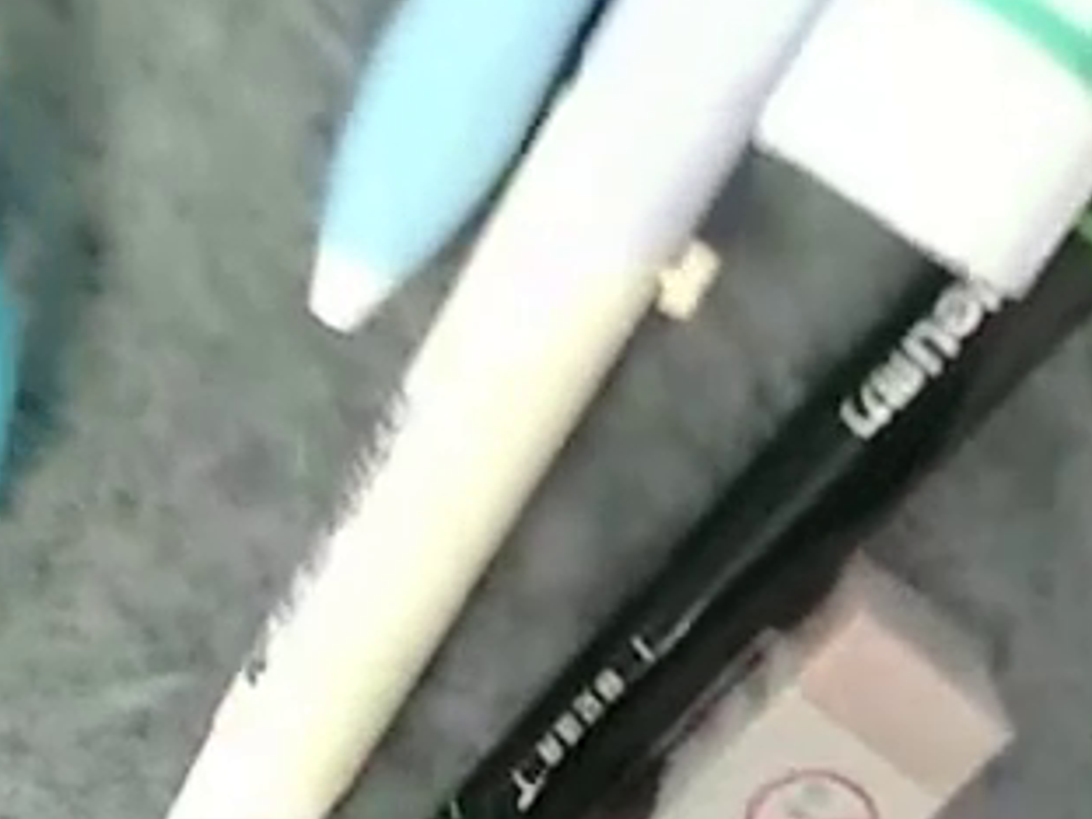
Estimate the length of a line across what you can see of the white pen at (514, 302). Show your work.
Real size ≈ 1.2 cm
Endpoints: (459, 270), (614, 360)
Apparent size = √((614 − 459)² + (360 − 270)²) = 179 px
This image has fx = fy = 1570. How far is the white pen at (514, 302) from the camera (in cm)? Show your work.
Depth = focal length × real size ÷ apparent size = 1570 × 1.2 ÷ 179 = 10.5 cm
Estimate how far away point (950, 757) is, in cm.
11.6
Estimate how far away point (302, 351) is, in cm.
11.8
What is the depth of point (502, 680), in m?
0.129
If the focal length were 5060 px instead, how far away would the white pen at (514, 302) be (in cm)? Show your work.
Depth = focal length × real size ÷ apparent size = 5060 × 1.2 ÷ 179 = 33.9 cm
